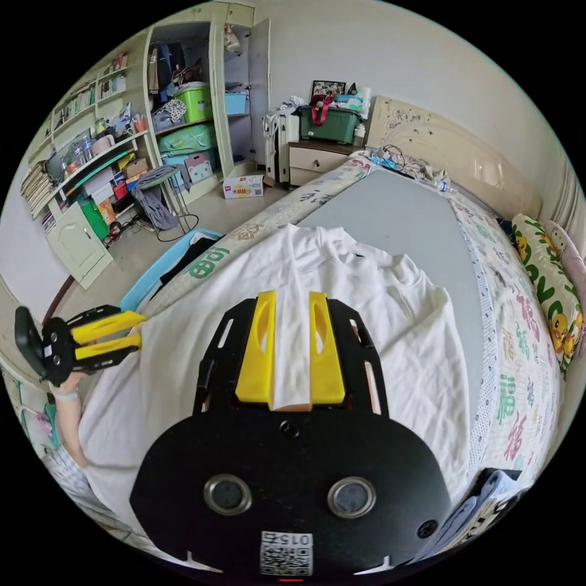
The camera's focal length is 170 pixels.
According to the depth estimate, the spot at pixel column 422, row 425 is 0.137 metres from the camera.
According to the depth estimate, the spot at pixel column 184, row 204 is 1.382 metres from the camera.
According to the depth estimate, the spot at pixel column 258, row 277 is 0.260 metres from the camera.
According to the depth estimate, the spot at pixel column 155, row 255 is 1.072 metres from the camera.
